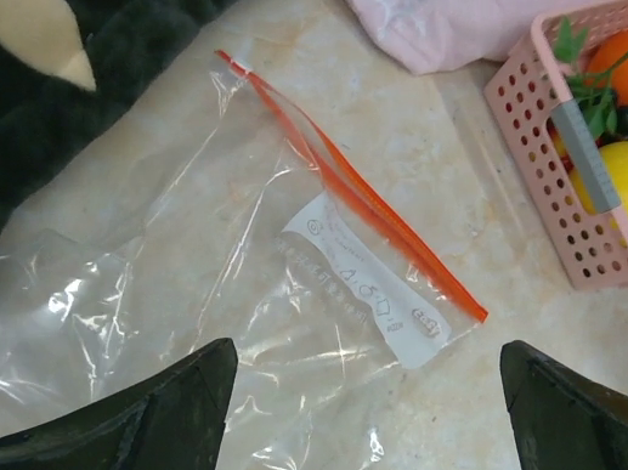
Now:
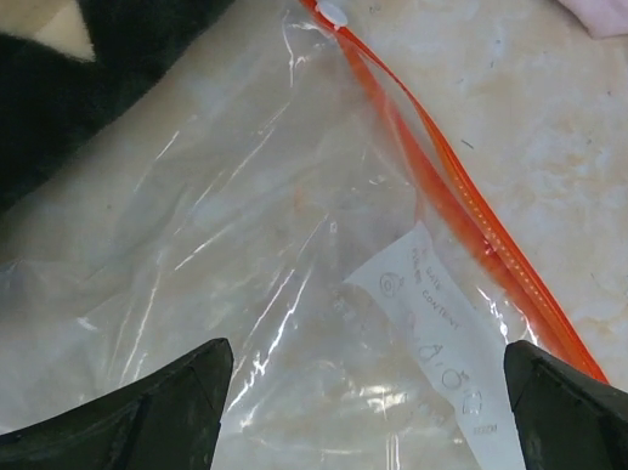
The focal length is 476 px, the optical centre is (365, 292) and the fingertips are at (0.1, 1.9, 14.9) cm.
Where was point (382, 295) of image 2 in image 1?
[310, 233]
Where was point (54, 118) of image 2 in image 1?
[66, 129]
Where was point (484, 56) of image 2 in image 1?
[346, 90]
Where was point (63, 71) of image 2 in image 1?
[75, 96]
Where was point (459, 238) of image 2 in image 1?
[351, 208]
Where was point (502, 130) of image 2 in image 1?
[367, 136]
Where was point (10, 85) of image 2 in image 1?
[39, 105]
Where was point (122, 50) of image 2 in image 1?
[111, 84]
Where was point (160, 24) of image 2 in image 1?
[135, 68]
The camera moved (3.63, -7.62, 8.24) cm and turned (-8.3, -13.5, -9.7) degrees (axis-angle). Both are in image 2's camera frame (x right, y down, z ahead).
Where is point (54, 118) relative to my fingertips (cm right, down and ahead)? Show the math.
Same point in image 1: (66, 129)
Lens distortion: small
Corrected for the turn = (66, 129) rotated by (8.3, 13.5, 9.7) degrees = (225, 31)
Parallax in x = 225 - 54 = 171 px
Pixels from centre = 225 - 365 = -140 px
Depth = (focal length * move right - pixels from centre * move ahead) / parallax = (476 * 3.63 - (-140) * 8.24) / 171 = (1727.88 - (-1153.6)) / 171 = 2881.48 / 171 = 16.9 cm
Right of the camera ≈ -11.3 cm
Down from the camera ≈ -6.2 cm
From the fingertips = (right, down, depth) - fingertips = (-11.3, -6.2, 16.9) - (0.1, 1.9, 14.9) = (-11.4, -8.1, 2.0) cm
Between the fingers? no
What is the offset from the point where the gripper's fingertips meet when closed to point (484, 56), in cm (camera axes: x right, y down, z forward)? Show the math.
Same point in image 1: (346, 90)
Lens distortion: small
Corrected for the turn = (346, 90) rotated by (8.3, 13.5, 9.7) degrees = (507, 5)
Parallax in y = 5 - 56 = -51 px
Pixels from centre = 5 - 292 = -287 px
Depth = (focal length * move down - pixels from centre * move ahead) / parallax = (476 * (-7.62) - (-287) * 8.24) / (-51) = (-3627.12 - (-2364.88)) / (-51) = -1262.24 / (-51) = 24.7 cm
Right of the camera ≈ 6.2 cm
Down from the camera ≈ -12.4 cm
From the fingertips = (right, down, depth) - fingertips = (6.2, -12.4, 24.7) - (0.1, 1.9, 14.9) = (6.1, -14.3, 9.8) cm
Between the fingers? no
